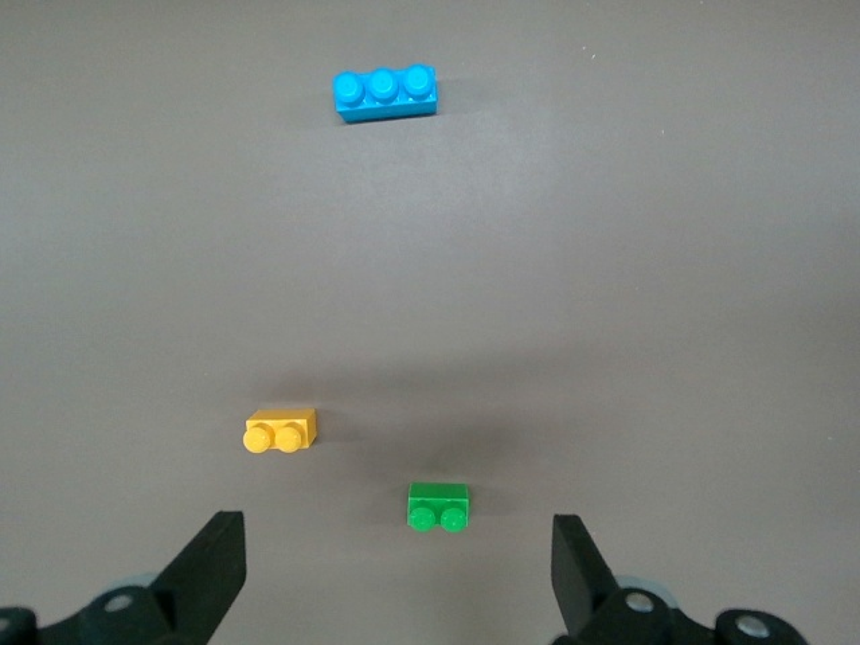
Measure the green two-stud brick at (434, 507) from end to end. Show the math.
Actual span ≈ 6.2 cm
Edges: (407, 507), (468, 507)
Span in pixels = 468 - 407 = 61 px
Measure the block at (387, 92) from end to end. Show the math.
Actual span ≈ 9.2 cm
Edges: (335, 98), (435, 87)
Span in pixels = √((435 - 335)² + (98 - 87)²) = 101 px
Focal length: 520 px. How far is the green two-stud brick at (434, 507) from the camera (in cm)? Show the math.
Depth = focal length × actual span / span in pixels = 520 × 6.2 / 61 = 52.9 cm
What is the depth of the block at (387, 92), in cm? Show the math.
Depth = focal length × actual span / span in pixels = 520 × 9.2 / 101 = 47.4 cm
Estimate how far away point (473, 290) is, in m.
0.544
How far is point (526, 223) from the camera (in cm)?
53.4
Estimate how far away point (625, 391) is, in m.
0.559
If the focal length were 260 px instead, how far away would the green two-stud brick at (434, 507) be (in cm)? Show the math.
Depth = focal length × actual span / span in pixels = 260 × 6.2 / 61 = 26.4 cm
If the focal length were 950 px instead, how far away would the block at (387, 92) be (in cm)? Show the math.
Depth = focal length × actual span / span in pixels = 950 × 9.2 / 101 = 86.5 cm
